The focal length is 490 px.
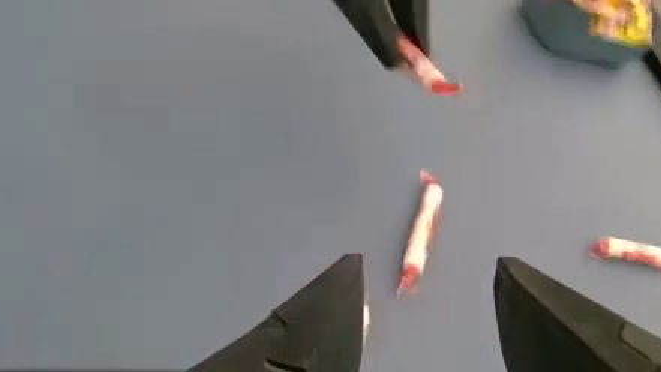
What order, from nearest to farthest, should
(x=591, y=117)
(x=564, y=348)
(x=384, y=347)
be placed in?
1. (x=564, y=348)
2. (x=384, y=347)
3. (x=591, y=117)

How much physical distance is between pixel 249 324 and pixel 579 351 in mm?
194

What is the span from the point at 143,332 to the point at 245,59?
0.188m

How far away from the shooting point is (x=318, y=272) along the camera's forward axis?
266 mm

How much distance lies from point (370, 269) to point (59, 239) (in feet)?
0.502

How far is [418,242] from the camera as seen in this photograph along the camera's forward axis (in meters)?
0.286

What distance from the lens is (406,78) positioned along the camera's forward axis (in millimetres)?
380

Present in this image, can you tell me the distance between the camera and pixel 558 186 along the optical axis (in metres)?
0.372

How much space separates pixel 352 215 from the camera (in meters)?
0.293

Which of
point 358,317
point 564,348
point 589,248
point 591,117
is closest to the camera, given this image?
point 564,348

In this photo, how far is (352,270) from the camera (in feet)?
0.316

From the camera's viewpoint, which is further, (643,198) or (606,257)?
(643,198)

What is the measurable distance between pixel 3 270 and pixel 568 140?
0.406 meters

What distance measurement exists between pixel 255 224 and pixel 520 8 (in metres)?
0.411

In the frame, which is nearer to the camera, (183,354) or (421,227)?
(183,354)

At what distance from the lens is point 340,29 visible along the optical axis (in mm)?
387

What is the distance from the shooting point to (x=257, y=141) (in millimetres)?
300

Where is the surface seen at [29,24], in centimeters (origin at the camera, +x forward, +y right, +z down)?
(29.4, -16.8, -9.1)

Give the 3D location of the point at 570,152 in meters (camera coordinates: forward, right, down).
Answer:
(0.403, 0.209, -0.029)

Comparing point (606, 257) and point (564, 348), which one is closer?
point (564, 348)

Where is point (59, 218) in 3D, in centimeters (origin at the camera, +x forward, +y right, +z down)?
(24.0, -12.5, 1.5)

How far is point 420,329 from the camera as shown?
0.871 ft

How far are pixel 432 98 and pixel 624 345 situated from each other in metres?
0.332
